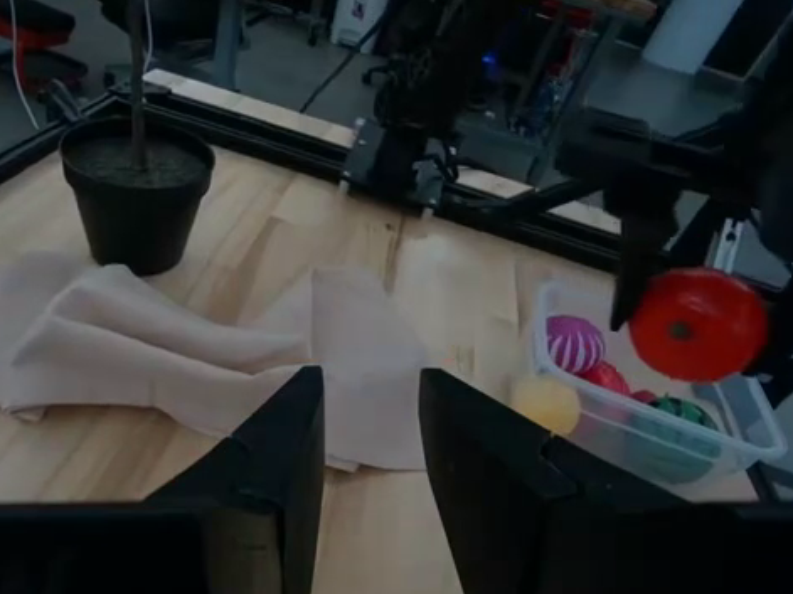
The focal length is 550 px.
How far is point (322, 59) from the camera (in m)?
3.781
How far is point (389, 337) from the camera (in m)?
0.480
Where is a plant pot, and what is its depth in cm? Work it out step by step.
Position in the image: (138, 206)
Edges: (65, 174), (193, 213)
Size in pixels = sqrt((193 - 65)**2 + (213 - 174)**2) = 134 px
Actual size ~ 9.9 cm
Depth = focal length * actual size / size in pixels = 550 * 9.9 / 134 = 40.6 cm
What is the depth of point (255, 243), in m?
0.551
